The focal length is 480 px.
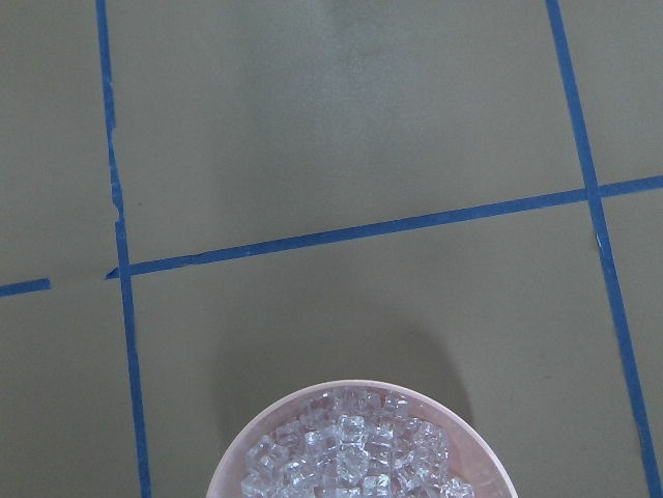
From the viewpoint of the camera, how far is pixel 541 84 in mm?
404

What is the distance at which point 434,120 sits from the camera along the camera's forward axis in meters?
0.411

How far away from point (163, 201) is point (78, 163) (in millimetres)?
92

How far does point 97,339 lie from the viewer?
42.6cm

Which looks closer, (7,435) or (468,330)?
(468,330)

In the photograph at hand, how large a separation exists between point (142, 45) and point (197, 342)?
0.919 ft

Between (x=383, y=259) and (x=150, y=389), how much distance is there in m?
0.232

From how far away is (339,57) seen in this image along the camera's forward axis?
0.425 m

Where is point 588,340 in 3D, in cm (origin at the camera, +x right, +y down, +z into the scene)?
(20.5, 7.4, 38.2)

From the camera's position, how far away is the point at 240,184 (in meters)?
0.425

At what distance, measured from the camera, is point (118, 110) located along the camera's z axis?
0.444 metres

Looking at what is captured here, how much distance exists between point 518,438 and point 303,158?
291mm

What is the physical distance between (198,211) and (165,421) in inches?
7.28

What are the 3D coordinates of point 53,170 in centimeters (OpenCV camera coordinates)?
(-26.0, -7.2, 44.5)

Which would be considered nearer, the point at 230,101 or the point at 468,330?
the point at 468,330

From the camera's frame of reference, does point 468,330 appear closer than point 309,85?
Yes

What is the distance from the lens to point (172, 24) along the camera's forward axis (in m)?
0.446

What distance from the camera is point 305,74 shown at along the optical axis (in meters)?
0.427

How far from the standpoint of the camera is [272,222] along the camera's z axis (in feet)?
1.374

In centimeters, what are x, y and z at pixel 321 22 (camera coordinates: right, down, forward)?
(-1.0, -20.2, 43.0)

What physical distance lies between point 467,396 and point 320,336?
0.424 ft
